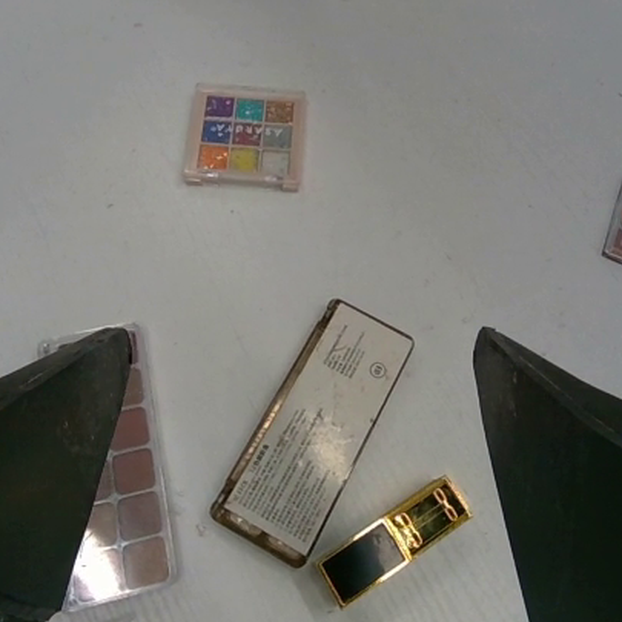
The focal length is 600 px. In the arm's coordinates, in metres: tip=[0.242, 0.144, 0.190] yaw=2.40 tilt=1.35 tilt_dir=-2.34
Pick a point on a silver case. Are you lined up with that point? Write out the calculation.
Silver case: at (314, 432)
Spot straight below the gripper: (278, 461)
Error right in the picture ≈ 0.018 m
Error up in the picture ≈ 0.015 m
Picture right, in the arm's axes = (cos(yaw), sin(yaw)) = (cos(2.40), sin(2.40)) = (-0.737, 0.675)
Picture up, in the arm's axes = (-sin(yaw), cos(yaw)) = (-0.675, -0.737)
Move = error right × picture right + error up × picture up = 0.018 × (-0.737, 0.675) + 0.015 × (-0.675, -0.737) = (-0.023, 0.001) m
New position = tip + move = (0.242, 0.144) + (-0.023, 0.001) = (0.219, 0.145) m
Distance to move = √((-0.023)² + 0.001²) = 0.023 m
Lined up (within 0.02 m)? 0.023 ≥ 0.02, so no
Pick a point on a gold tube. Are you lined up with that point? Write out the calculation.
Gold tube: at (395, 538)
Spot straight below the gripper: (278, 461)
Error right in the picture ≈ 0.055 m
Error up in the picture ≈ -0.035 m
Picture right, in the arm's axes = (cos(yaw), sin(yaw)) = (cos(2.40), sin(2.40)) = (-0.737, 0.675)
Picture up, in the arm's axes = (-sin(yaw), cos(yaw)) = (-0.675, -0.737)
Move = error right × picture right + error up × picture up = 0.055 × (-0.737, 0.675) + (-0.035) × (-0.675, -0.737) = (-0.017, 0.063) m
New position = tip + move = (0.242, 0.144) + (-0.017, 0.063) = (0.225, 0.207) m
Distance to move = √((-0.017)² + 0.063²) = 0.065 m
Lined up (within 0.02 m)? 0.065 ≥ 0.02, so no
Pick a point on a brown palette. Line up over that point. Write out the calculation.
Brown palette: at (134, 492)
Spot straight below the gripper: (278, 461)
Error right in the picture ≈ -0.069 m
Error up in the picture ≈ -0.015 m
Picture right, in the arm's axes = (cos(yaw), sin(yaw)) = (cos(2.40), sin(2.40)) = (-0.737, 0.675)
Picture up, in the arm's axes = (-sin(yaw), cos(yaw)) = (-0.675, -0.737)
Move = error right × picture right + error up × picture up = -0.069 × (-0.737, 0.675) + (-0.015) × (-0.675, -0.737) = (0.061, -0.036) m
New position = tip + move = (0.242, 0.144) + (0.061, -0.036) = (0.303, 0.108) m
Distance to move = √(0.061² + (-0.036)²) = 0.071 m
Lined up already (within 0.02 m)? 0.071 ≥ 0.02, so no
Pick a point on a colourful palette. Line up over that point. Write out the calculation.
Colourful palette: at (246, 135)
Spot straight below the gripper: (278, 461)
Error right in the picture ≈ -0.028 m
Error up in the picture ≈ 0.199 m
Picture right, in the arm's axes = (cos(yaw), sin(yaw)) = (cos(2.40), sin(2.40)) = (-0.737, 0.675)
Picture up, in the arm's axes = (-sin(yaw), cos(yaw)) = (-0.675, -0.737)
Move = error right × picture right + error up × picture up = -0.028 × (-0.737, 0.675) + 0.199 × (-0.675, -0.737) = (-0.114, -0.166) m
New position = tip + move = (0.242, 0.144) + (-0.114, -0.166) = (0.128, -0.022) m
Distance to move = √((-0.114)² + (-0.166)²) = 0.201 m
Lined up already (within 0.02 m)? 0.201 ≥ 0.02, so no
